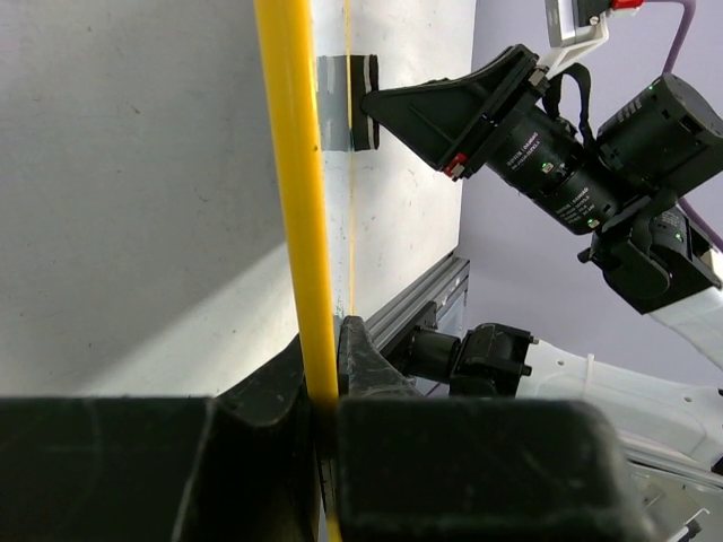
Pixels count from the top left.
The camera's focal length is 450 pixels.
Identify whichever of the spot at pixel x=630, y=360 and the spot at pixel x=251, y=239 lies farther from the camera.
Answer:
The spot at pixel x=630, y=360, I'd say.
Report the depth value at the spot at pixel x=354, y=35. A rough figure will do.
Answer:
It's roughly 14 in from the lens.
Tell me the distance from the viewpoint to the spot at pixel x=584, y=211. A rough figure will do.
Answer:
About 13 in from the camera.
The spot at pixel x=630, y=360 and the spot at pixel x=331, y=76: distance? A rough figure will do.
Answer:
Somewhere around 28 in.
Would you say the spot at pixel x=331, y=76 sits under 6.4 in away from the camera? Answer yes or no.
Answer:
No.
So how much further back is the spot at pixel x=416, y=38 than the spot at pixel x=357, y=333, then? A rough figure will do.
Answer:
Depth difference is 13 in.
